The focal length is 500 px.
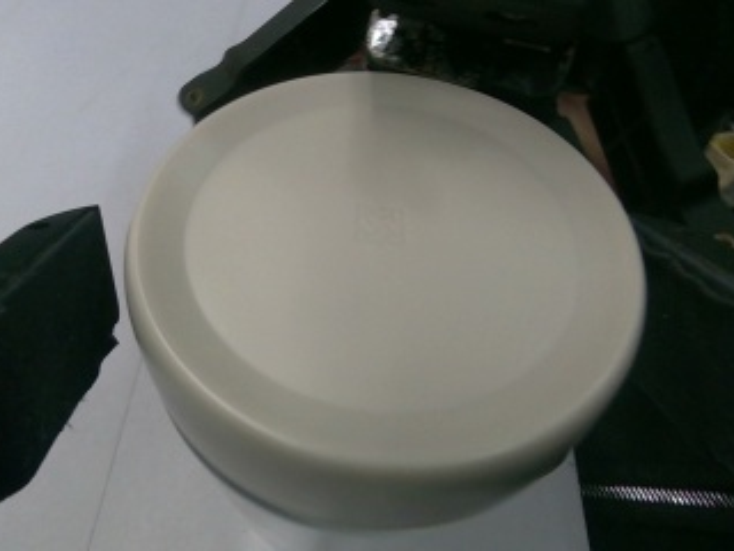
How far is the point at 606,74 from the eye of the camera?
126 mm

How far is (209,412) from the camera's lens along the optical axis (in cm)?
6.2

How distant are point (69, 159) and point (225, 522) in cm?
23.2

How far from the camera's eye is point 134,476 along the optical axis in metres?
0.205

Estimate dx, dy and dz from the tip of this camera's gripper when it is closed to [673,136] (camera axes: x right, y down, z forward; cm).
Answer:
(7.3, -2.7, 1.0)

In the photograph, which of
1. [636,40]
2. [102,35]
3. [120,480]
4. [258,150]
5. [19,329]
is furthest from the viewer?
[102,35]

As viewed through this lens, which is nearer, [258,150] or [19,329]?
[19,329]

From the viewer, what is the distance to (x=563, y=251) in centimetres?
7.9

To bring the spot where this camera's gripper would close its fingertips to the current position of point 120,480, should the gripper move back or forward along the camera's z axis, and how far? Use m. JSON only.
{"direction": "forward", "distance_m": 0.096}

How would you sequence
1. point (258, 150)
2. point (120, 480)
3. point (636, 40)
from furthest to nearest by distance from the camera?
point (120, 480), point (636, 40), point (258, 150)

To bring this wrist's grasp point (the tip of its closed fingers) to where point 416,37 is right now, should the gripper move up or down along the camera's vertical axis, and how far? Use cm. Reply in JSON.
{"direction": "up", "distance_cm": 4.3}

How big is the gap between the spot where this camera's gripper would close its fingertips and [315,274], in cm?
3.4

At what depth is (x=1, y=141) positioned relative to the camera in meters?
0.292

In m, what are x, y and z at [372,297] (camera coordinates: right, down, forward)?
(0.001, 0.003, 0.073)

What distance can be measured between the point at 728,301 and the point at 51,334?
0.310 feet

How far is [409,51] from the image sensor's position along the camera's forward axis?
0.320ft

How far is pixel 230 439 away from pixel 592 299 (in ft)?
0.178

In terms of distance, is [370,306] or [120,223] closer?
[370,306]

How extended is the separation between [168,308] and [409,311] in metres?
0.034

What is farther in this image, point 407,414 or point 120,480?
point 120,480

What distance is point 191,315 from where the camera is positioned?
0.069 m

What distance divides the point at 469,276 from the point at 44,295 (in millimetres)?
61

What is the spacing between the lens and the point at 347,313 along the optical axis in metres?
0.071

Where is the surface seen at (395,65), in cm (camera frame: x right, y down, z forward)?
(0.5, -4.1, 9.8)

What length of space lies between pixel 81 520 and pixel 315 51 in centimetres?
20.1

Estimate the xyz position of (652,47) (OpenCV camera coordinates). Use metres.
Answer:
(0.064, -0.051, 0.117)

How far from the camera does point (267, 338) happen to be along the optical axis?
0.224 ft
